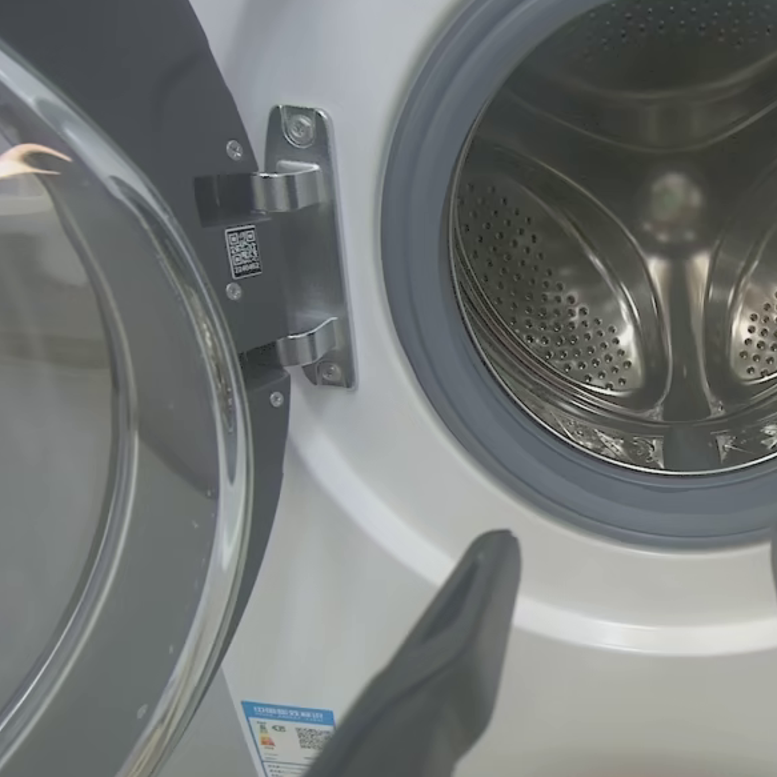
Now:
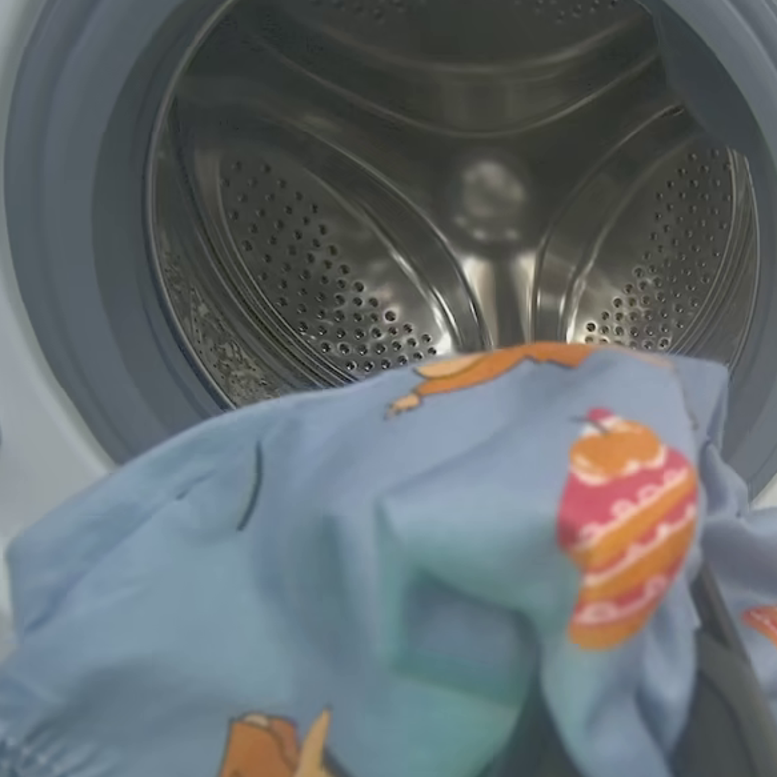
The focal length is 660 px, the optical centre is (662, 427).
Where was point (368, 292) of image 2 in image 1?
[566, 291]
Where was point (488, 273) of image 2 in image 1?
[667, 271]
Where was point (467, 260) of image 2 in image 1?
[651, 259]
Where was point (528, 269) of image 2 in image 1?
[702, 266]
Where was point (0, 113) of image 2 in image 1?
[388, 148]
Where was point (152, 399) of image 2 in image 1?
[460, 356]
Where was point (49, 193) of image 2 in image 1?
[415, 204]
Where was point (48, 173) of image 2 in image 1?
[416, 190]
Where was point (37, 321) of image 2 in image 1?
[396, 296]
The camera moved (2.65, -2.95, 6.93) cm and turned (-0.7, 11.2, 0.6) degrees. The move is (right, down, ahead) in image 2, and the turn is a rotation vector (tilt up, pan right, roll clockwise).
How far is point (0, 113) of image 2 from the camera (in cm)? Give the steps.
Match in image 1: (388, 148)
Lens distortion: too large to triangulate
Estimated depth ≈ 19.0 cm
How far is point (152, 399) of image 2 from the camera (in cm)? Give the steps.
Match in image 1: (460, 356)
Lens distortion: too large to triangulate
Estimated depth ≈ 25.6 cm
